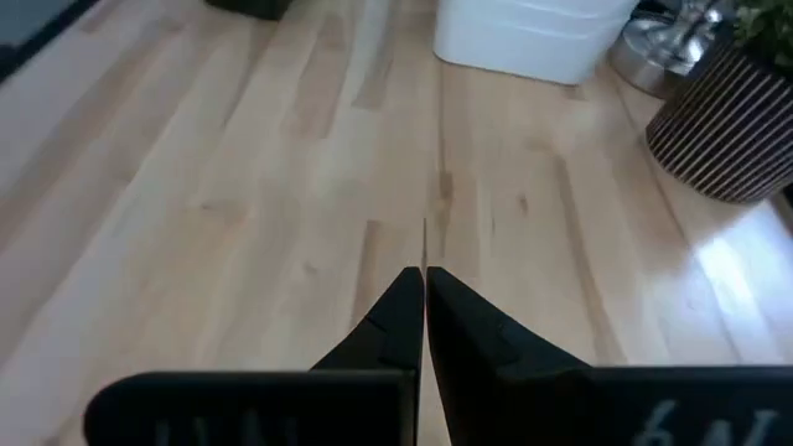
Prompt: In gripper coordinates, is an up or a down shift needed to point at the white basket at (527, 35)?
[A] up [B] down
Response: A

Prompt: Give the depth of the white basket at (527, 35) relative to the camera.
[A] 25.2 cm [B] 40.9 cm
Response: B

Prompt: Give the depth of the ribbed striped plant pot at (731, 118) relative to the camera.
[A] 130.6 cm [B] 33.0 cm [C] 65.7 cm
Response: B

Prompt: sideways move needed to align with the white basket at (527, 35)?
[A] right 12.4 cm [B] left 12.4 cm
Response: A

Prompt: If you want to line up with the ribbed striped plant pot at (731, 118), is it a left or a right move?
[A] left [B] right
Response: B

